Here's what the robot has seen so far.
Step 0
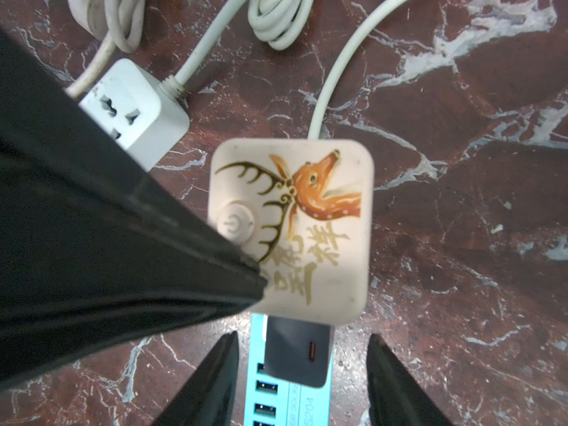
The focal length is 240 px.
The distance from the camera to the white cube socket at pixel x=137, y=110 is 6.5 inches.
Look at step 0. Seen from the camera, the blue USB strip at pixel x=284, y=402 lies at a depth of 5.5 inches.
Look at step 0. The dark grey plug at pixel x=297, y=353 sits 4.1 inches from the camera.
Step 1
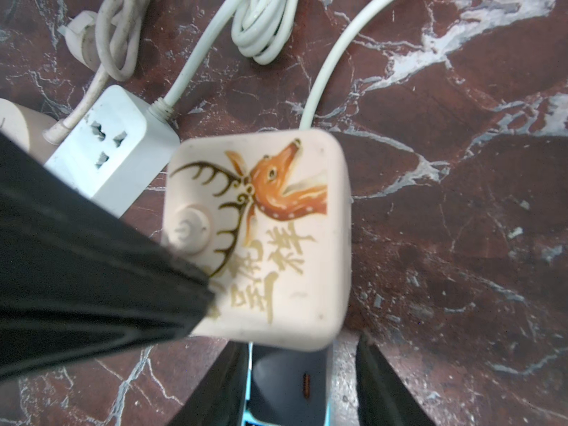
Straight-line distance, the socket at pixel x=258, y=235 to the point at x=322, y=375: 2.2 inches.
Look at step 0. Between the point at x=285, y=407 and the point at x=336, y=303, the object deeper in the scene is the point at x=285, y=407.
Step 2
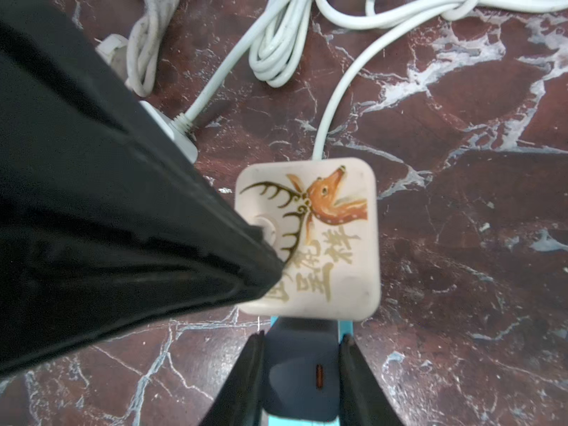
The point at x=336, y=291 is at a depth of 3.3 inches.
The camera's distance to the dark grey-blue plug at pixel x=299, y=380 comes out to 3.4 inches.
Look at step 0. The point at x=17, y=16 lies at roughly 9.0 inches from the camera.
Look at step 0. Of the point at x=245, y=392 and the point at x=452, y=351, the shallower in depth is the point at x=452, y=351.
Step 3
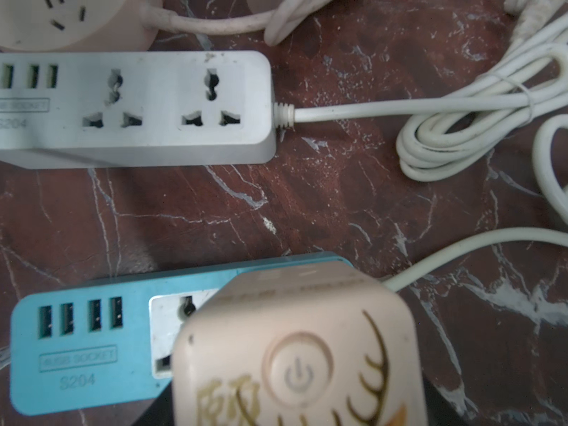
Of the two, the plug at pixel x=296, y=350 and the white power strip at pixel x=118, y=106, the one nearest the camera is the plug.
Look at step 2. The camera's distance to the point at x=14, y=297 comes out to 2.3 inches.
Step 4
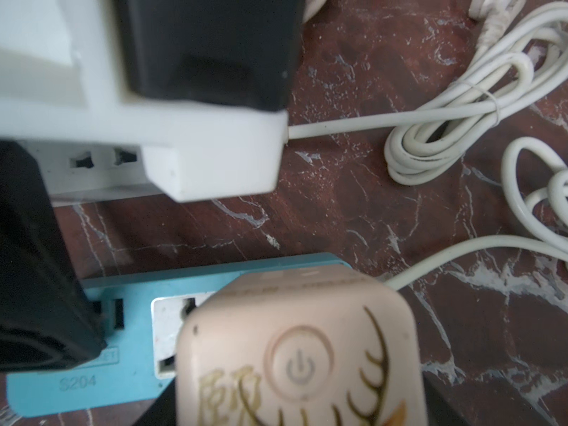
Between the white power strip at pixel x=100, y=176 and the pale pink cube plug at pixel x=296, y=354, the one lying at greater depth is the white power strip.
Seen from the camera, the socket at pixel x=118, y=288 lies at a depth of 4.6 inches.
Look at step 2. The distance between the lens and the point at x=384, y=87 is 7.2 inches.
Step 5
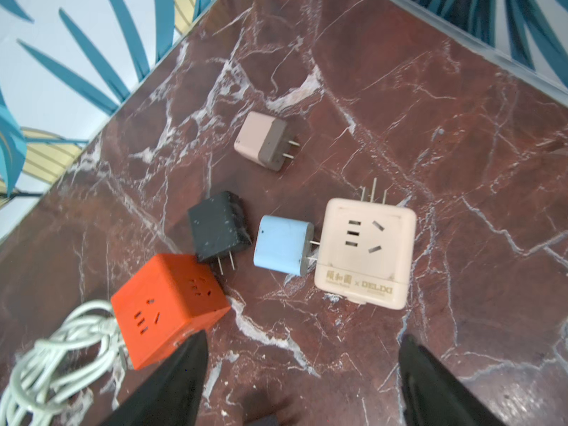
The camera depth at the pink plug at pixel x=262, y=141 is 8.8 inches.
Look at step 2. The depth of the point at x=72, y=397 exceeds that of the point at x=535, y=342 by 2.3 inches.
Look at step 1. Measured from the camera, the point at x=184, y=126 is 7.5 inches away.
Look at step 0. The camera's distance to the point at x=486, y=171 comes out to 5.7 inches.
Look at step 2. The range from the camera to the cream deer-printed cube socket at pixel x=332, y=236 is 3.4 inches.
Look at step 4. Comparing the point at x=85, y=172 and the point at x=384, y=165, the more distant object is the point at x=384, y=165.
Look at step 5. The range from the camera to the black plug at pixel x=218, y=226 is 8.8 inches.
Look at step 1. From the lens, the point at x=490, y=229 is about 5.0 inches away.
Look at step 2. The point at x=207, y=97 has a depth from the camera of 7.7 inches.
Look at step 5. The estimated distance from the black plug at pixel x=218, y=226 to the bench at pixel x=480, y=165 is 8.9 inches.
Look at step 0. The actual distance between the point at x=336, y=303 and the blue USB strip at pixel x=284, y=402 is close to 4.0 inches.
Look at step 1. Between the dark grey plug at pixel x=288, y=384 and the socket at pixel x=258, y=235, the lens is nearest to the socket.
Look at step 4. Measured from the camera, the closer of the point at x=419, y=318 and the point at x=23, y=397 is the point at x=23, y=397.
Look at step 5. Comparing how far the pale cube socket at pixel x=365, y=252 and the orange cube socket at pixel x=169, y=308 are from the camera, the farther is the orange cube socket.
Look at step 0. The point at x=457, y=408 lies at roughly 5.7 inches from the camera.
